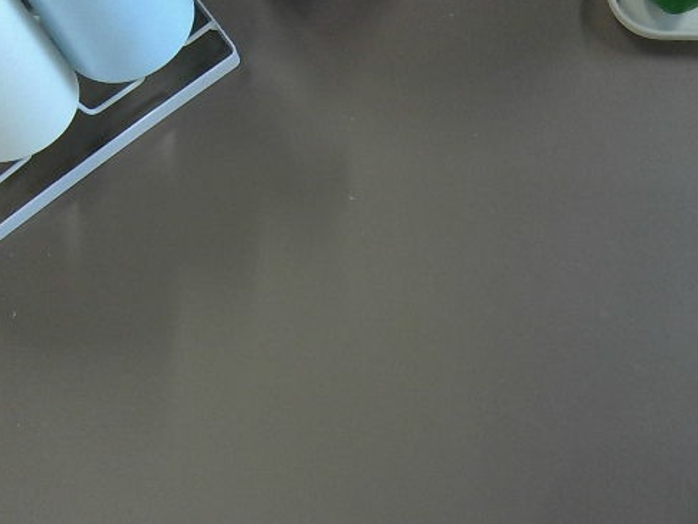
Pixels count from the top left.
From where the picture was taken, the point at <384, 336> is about 41 cm away.
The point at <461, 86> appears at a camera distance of 43 cm.
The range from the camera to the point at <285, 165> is 43 cm.
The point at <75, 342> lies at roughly 41 cm from the camera.
